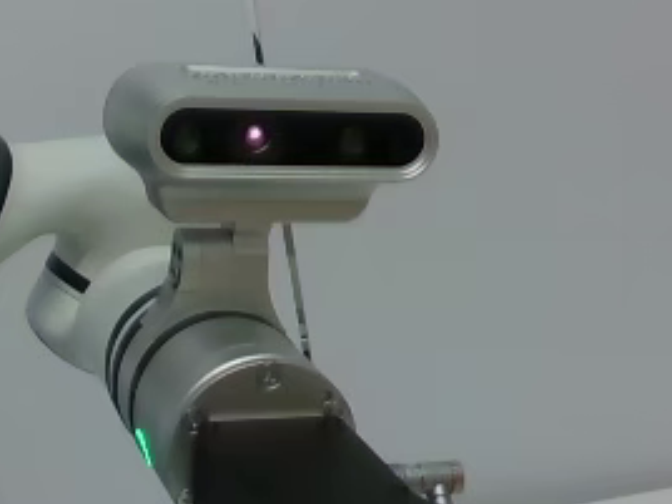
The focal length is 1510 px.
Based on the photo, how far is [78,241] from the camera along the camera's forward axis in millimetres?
573

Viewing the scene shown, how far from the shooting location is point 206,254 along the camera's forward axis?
49.0cm

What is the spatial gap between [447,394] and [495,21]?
0.712 feet

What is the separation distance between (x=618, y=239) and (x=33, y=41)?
0.353m

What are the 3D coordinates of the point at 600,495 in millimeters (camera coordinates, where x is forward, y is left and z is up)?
(906, -156, -144)

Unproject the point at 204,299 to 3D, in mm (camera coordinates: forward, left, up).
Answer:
(495, 43, -16)

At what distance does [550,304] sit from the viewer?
0.892 m

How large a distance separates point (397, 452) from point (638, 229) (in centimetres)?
19.1

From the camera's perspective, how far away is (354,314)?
0.880 metres

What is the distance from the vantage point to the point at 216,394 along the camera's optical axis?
18.01 inches

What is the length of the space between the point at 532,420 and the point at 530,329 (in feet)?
0.176

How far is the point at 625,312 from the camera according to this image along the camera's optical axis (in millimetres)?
897

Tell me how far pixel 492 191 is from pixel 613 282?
89mm

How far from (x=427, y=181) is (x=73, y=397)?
0.778ft

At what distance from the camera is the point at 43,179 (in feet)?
1.832

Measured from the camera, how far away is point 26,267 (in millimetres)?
834

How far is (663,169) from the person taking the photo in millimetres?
891

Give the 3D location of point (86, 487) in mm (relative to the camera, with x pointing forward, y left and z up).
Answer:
(859, 142, -135)
